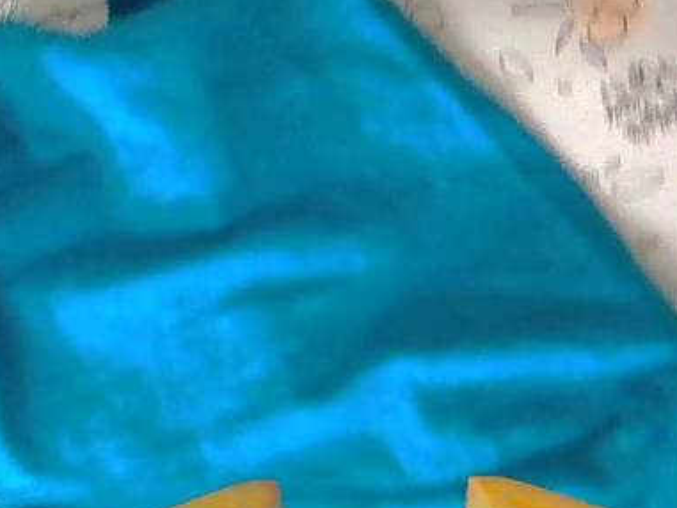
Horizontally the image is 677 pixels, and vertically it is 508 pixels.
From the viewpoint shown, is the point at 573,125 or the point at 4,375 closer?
the point at 573,125

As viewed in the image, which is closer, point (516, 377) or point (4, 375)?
point (516, 377)

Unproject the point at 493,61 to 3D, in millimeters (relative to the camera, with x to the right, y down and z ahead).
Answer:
(36, -45, 161)

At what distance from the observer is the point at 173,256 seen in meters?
0.172

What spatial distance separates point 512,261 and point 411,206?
0.089 ft

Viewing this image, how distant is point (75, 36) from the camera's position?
16.4 centimetres

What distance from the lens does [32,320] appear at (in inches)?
7.11

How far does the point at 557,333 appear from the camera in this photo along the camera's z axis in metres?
0.153

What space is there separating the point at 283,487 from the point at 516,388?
6.6 cm

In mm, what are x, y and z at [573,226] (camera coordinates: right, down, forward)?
(54, -6, 157)

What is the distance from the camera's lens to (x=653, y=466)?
0.149 m

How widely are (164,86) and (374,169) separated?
5.2 cm

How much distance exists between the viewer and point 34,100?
17.4 centimetres

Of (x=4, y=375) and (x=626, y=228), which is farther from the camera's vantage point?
(x=4, y=375)

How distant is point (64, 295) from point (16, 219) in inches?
0.89

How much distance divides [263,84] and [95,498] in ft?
0.396

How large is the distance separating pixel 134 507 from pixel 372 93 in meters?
0.127

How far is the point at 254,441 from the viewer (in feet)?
0.582

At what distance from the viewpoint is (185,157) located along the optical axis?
0.165m

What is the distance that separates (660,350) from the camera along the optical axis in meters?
0.146

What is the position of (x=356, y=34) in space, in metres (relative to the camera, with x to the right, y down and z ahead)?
(0.004, -0.051, 0.161)
